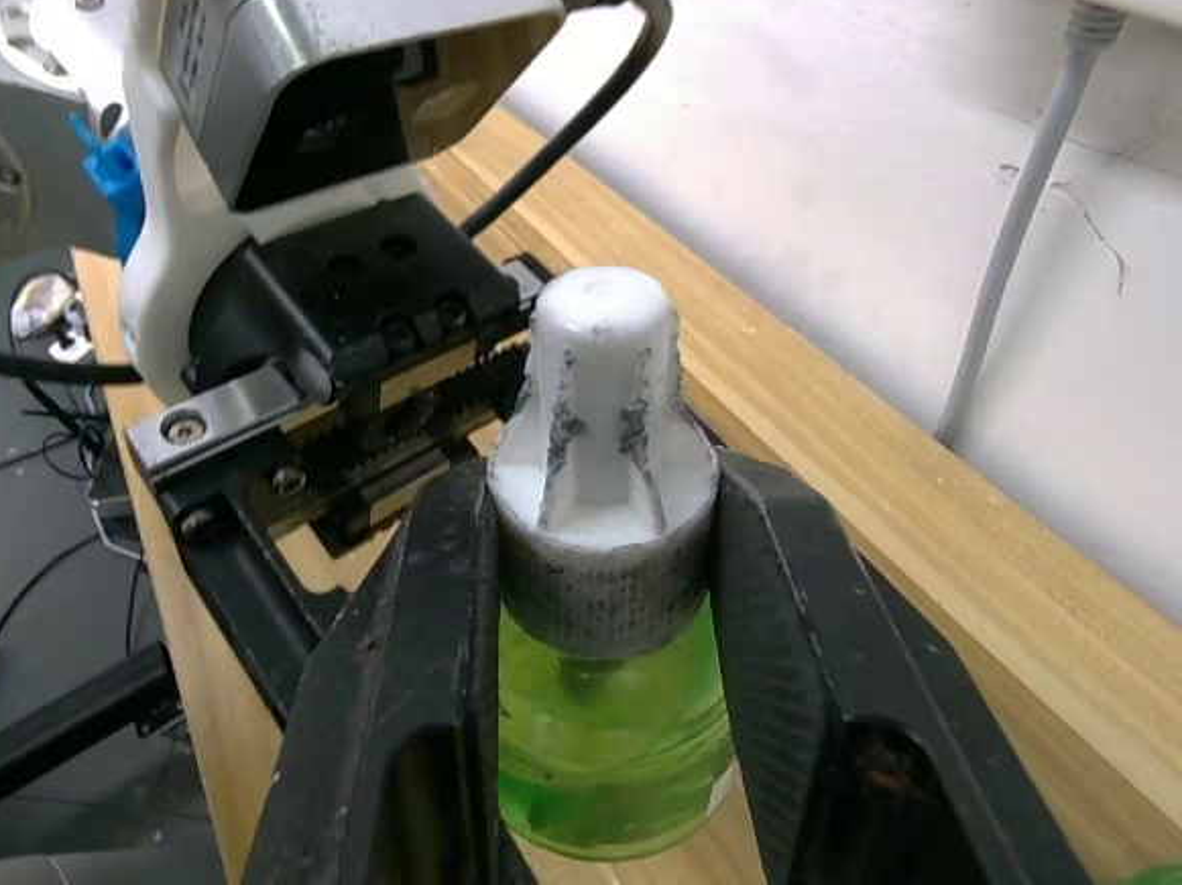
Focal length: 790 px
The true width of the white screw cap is 0.024 m.
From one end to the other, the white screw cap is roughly 0.043 m.
